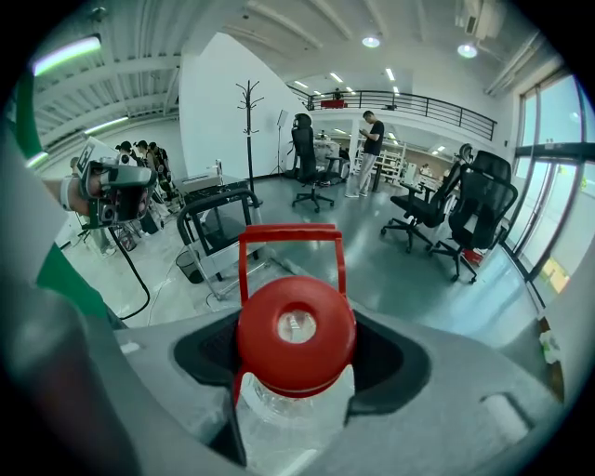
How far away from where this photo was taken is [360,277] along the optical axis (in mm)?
939

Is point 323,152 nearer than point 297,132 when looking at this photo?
No

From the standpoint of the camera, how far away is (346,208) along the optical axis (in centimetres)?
195.1

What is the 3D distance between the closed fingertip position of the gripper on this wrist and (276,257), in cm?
106.1

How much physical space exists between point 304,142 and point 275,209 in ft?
2.929

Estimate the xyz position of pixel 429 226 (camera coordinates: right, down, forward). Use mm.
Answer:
(1184, -105, 1050)

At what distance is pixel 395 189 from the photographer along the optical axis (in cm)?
337.9

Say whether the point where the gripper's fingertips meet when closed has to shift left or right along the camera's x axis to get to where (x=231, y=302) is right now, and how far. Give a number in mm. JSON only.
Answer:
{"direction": "left", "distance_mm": 457}

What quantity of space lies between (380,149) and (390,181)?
2727 millimetres

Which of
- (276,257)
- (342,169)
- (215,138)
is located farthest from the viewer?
(342,169)

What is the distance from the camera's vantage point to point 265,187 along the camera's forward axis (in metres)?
2.689

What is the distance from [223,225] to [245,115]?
224.3 centimetres

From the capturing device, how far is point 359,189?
2360 mm

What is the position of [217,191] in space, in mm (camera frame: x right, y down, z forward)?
(-569, -303, 822)

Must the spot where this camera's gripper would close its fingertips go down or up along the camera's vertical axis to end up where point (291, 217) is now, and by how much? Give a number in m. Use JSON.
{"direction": "up", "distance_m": 0.296}

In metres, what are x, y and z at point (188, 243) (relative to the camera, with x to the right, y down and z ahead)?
(-0.557, 0.027, 0.571)

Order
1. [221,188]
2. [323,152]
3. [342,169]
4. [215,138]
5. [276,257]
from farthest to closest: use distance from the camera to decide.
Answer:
[342,169]
[323,152]
[215,138]
[276,257]
[221,188]

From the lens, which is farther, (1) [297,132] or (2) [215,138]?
(2) [215,138]

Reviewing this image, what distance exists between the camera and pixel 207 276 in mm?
709

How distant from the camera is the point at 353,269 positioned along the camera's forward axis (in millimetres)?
1006

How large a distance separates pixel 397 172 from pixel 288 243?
477.9 cm

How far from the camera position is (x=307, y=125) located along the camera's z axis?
1.292 metres

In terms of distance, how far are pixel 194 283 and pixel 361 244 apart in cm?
158.2

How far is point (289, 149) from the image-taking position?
3.380m

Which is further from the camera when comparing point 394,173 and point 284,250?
point 394,173

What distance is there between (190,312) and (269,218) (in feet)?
4.021

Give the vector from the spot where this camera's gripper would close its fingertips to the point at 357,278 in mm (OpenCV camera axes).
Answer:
(393, 236, 824)
